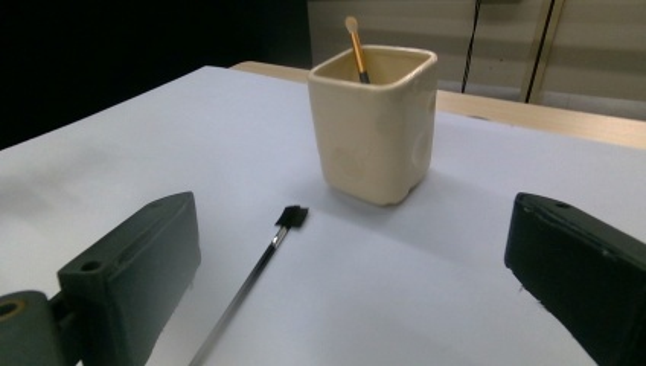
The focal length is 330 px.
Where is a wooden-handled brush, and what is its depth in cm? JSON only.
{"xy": [355, 48], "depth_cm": 28.3}
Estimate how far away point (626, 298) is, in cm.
6.1
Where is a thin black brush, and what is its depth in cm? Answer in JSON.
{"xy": [255, 275], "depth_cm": 24.7}
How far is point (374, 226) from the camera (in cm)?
27.1
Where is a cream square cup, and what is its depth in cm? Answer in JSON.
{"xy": [374, 121], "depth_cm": 23.1}
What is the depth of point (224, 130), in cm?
44.4
